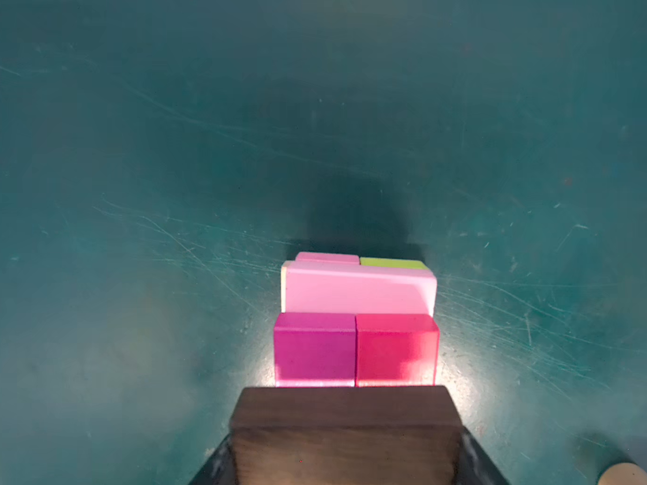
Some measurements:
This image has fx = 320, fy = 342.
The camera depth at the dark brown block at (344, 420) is 8.1 cm.
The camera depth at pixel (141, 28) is 15.7 cm.
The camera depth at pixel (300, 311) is 13.0 cm.
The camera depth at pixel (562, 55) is 14.4 cm.
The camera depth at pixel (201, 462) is 19.9 cm.
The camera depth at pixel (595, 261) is 15.9 cm.
